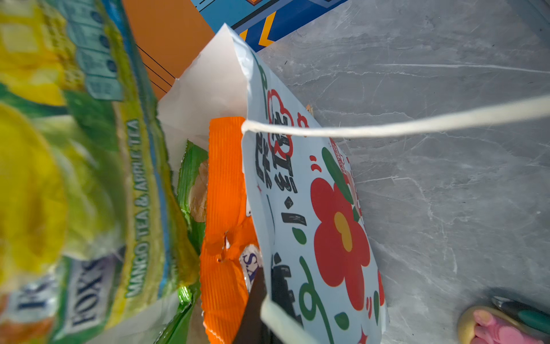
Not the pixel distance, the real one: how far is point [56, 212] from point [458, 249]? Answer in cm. 36.5 centimeters.
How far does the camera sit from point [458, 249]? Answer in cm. 24.2 centimeters.
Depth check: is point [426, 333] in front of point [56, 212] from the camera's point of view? No.
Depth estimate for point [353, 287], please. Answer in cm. 15.1 centimeters.
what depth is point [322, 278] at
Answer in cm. 12.2 centimeters.
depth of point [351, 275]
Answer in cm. 15.3 centimeters.
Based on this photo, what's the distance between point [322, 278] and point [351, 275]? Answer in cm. 4.7 centimeters.
